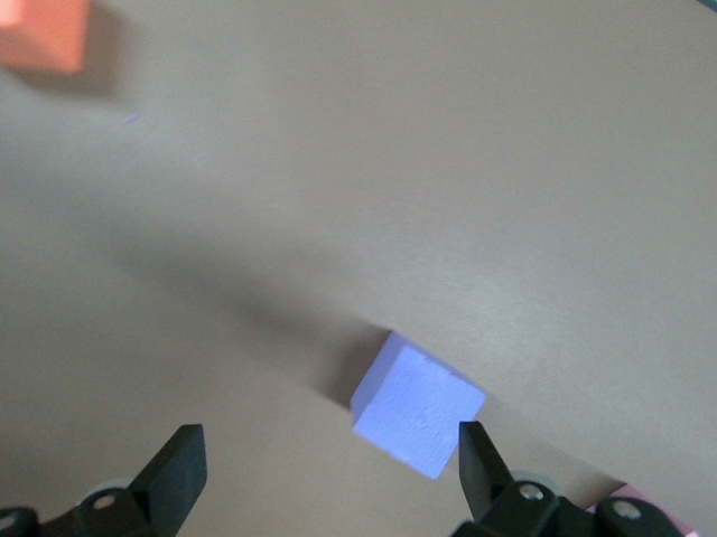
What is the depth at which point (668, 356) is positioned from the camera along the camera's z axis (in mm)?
320

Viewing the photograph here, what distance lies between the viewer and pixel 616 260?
0.319 meters

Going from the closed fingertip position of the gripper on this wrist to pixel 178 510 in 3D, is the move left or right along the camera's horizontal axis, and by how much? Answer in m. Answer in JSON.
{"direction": "left", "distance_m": 0.043}

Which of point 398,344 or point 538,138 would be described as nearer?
point 398,344

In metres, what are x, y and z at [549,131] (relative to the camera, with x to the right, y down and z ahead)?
(0.139, -0.103, 0.318)

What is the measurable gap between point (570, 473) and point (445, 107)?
0.284 metres

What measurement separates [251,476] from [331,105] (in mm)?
272

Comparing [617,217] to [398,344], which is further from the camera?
[617,217]

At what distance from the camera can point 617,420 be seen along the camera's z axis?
318 millimetres

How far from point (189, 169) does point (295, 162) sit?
7.5 centimetres

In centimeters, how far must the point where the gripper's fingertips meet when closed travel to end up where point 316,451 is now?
16.4

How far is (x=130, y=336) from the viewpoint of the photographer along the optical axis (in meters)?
0.305

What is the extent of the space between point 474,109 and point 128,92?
25.0 cm

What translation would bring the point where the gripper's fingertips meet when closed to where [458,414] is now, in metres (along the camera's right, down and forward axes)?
(0.069, 0.026, 0.092)

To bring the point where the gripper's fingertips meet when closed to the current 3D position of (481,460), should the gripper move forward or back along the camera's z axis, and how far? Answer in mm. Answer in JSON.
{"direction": "back", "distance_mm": 42}

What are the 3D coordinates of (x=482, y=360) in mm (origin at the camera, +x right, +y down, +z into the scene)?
(88, 66, 315)

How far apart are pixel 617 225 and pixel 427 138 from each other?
0.156 meters

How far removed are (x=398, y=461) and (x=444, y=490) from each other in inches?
1.58

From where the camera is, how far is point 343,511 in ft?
1.018

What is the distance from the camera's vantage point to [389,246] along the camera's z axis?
313mm

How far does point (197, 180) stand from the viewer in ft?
1.011

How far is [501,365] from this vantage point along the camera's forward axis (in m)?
0.315

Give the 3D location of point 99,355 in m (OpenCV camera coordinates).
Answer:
(-0.185, 0.060, 0.304)

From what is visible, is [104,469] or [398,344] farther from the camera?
[104,469]

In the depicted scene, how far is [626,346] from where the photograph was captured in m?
0.319
